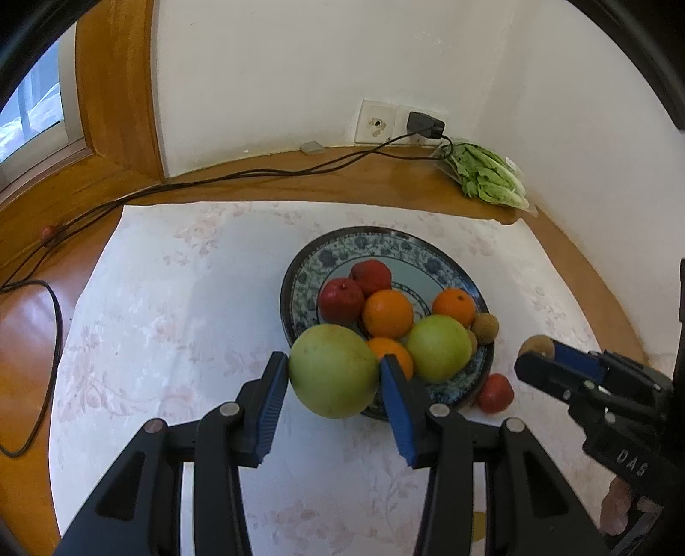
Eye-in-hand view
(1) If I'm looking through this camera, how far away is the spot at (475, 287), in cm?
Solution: 21.8
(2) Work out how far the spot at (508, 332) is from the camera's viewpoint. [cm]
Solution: 21.7
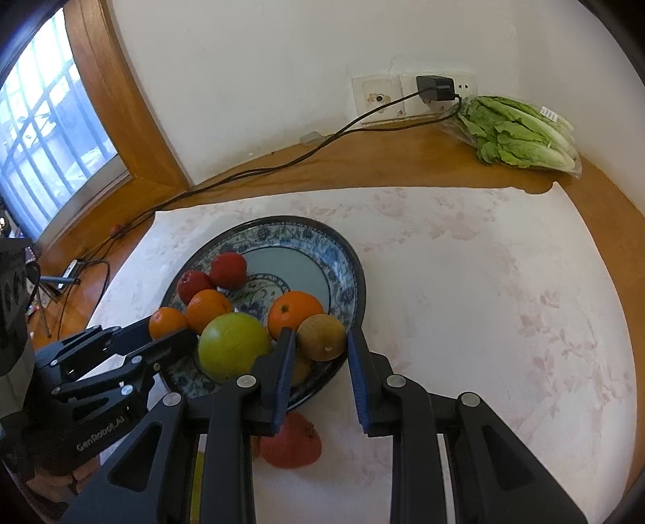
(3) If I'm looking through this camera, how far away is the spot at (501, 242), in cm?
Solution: 16.8
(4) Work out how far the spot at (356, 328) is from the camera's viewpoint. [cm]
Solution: 11.7
